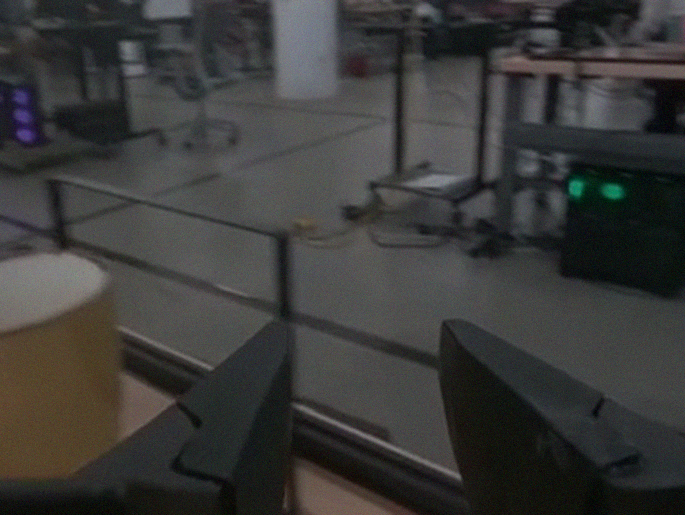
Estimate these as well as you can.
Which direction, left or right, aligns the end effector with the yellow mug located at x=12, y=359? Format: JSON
{"result": "left"}
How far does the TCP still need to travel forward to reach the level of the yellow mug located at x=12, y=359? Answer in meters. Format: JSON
{"result_m": 0.129}
